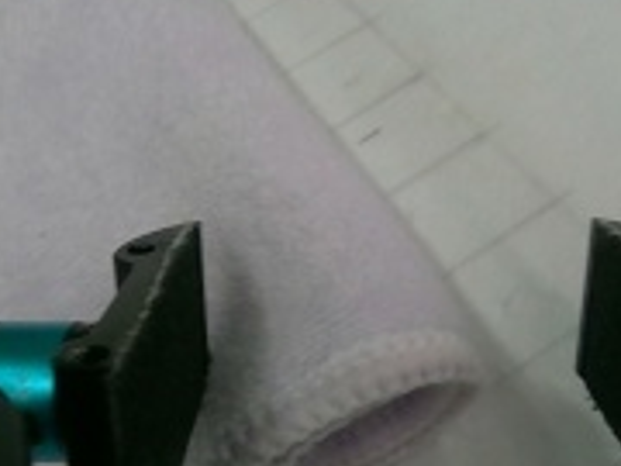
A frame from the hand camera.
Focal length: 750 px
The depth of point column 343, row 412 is 8.7 cm.
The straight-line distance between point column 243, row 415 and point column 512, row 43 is 9.4 cm.
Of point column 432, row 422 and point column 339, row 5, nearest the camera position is point column 432, row 422.
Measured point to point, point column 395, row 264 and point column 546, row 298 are 3.0 cm apart.
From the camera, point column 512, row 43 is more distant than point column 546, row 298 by 2.9 cm.
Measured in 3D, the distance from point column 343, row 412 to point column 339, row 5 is 10.2 cm.
